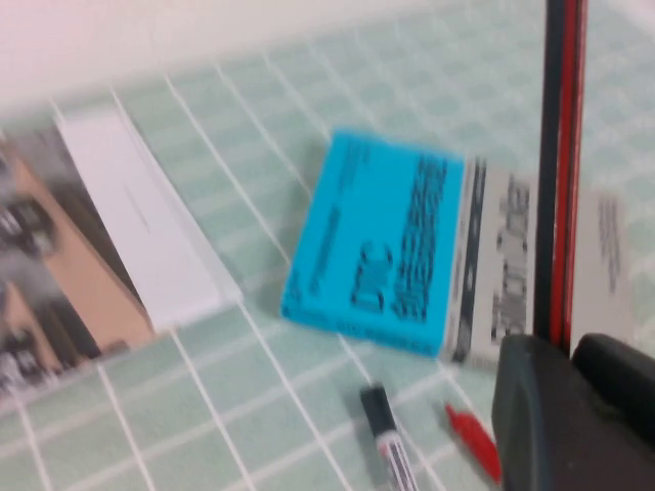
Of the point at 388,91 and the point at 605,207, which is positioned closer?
the point at 605,207

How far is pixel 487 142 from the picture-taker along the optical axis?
552mm

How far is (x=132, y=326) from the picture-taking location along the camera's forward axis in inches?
15.15

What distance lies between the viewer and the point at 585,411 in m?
0.084

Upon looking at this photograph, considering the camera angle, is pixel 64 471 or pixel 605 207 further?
pixel 605 207

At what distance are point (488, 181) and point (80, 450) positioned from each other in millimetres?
349

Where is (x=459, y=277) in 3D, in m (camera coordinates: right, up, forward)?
(0.095, -0.017, 0.427)

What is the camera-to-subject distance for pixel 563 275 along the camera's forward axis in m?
0.110

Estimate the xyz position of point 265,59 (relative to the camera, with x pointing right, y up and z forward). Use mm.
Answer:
(-54, 187, 603)

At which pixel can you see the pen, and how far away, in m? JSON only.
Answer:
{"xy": [562, 164], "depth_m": 0.107}

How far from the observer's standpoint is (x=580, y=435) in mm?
77

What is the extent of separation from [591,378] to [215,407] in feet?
0.989

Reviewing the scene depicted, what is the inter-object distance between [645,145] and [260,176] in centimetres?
35.4

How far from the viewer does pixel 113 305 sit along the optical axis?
1.289ft

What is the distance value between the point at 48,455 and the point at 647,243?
44.6 cm

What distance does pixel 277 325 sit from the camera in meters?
0.413

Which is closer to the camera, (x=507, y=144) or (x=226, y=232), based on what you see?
(x=226, y=232)

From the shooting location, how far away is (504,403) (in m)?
0.112
